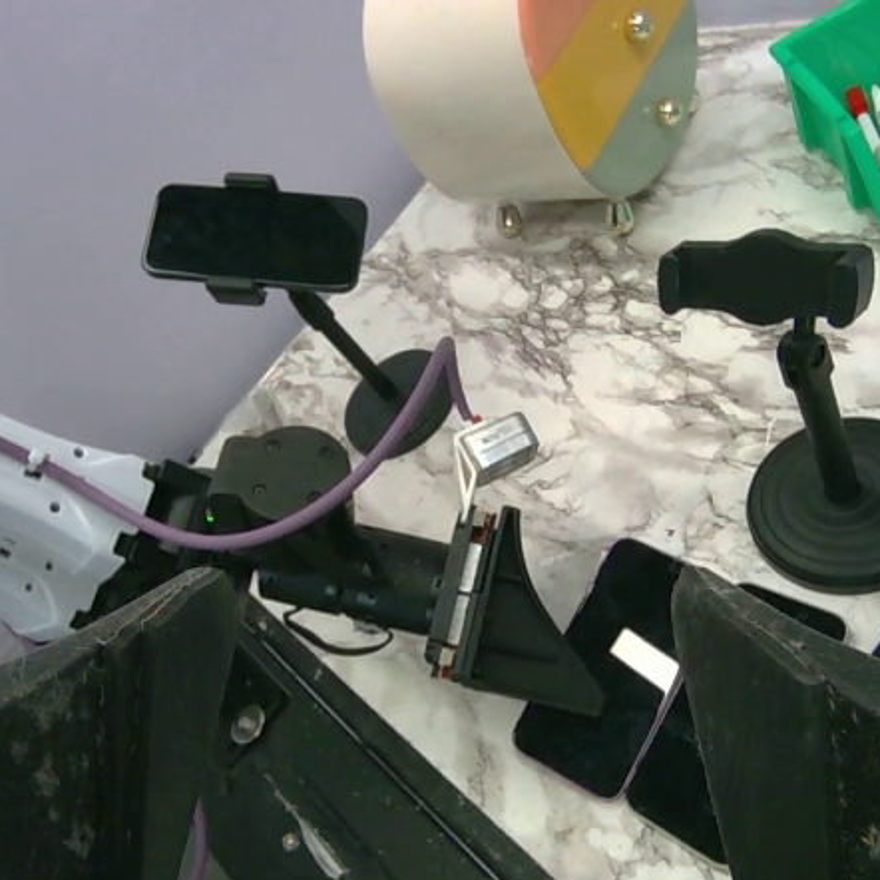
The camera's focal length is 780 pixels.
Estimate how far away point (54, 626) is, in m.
0.492
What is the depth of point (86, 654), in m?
0.098
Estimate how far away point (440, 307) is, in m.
0.755
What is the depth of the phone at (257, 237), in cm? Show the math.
Actual size ≈ 14.4 cm
Edge pixels: (150, 227), (362, 247)
Size in pixels = sqrt((362 - 150)^2 + (247 - 227)^2) = 213 px
Distance from the camera = focal length * actual size / size in pixels = 780 * 14.4 / 213 = 52.7 cm
